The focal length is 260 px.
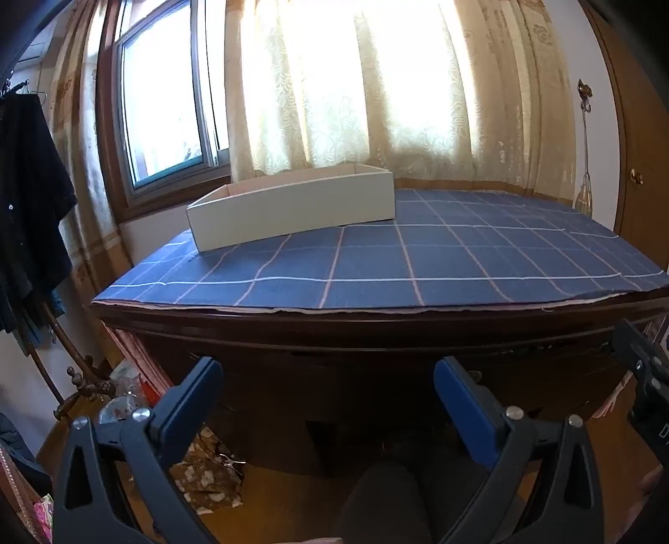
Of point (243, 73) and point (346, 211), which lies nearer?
point (346, 211)

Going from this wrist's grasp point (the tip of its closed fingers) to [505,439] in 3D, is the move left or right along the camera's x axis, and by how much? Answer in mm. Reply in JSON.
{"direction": "right", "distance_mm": 51}

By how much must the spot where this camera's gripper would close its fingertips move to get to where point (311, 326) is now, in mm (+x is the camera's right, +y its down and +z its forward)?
(-15, 2, 102)

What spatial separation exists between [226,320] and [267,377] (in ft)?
0.46

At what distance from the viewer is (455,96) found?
48.6 centimetres

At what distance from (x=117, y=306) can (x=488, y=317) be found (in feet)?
1.58

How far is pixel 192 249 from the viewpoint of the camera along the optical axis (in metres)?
0.44

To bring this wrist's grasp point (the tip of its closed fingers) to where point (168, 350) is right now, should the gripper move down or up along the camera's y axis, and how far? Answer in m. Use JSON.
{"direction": "down", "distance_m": 0.085}

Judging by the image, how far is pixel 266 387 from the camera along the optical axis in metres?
0.37

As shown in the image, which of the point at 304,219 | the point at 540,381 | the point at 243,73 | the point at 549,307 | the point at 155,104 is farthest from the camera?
the point at 155,104

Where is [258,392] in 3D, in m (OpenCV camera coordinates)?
(-0.116, 0.175, 0.383)

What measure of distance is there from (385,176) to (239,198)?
0.25m

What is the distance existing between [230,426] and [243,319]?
44.1 cm

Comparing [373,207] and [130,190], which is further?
[130,190]

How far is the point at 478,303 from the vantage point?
0.21 meters

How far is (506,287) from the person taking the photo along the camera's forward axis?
22.4cm

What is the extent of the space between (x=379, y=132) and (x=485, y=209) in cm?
35.1

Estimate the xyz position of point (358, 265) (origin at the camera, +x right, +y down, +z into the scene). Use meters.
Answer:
(0.036, -0.025, 0.305)

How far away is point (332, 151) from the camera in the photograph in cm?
65.7

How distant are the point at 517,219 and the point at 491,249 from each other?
0.674 ft

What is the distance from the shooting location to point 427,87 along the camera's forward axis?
495 millimetres

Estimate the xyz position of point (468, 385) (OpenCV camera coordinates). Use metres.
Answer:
(0.050, 0.036, 0.078)

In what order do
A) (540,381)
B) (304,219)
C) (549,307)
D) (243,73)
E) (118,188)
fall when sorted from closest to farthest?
1. (549,307)
2. (540,381)
3. (304,219)
4. (243,73)
5. (118,188)

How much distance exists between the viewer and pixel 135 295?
0.999 feet

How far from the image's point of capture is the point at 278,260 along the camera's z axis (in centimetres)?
34.1

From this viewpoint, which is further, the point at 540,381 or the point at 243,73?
the point at 243,73

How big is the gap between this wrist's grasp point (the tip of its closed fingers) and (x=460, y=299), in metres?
0.15
